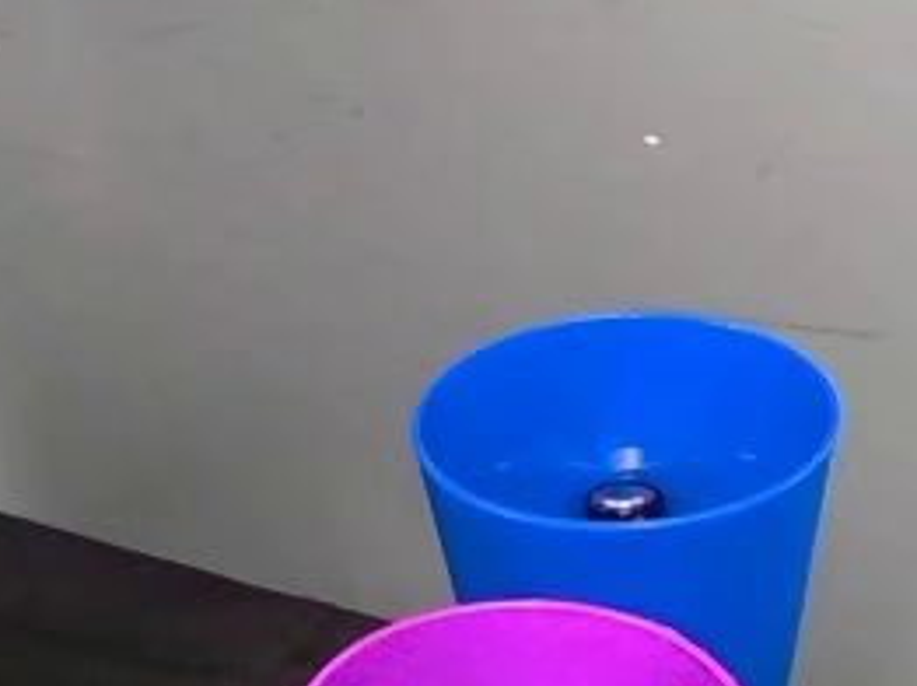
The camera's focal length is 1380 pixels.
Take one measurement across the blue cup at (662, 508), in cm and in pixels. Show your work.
Real size ≈ 6.0 cm
Edges: (423, 462), (814, 538)
Size in pixels = √((814 - 423)² + (538 - 462)²) = 398 px
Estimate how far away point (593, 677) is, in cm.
13.9
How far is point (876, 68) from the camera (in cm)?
57.3
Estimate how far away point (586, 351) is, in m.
0.23
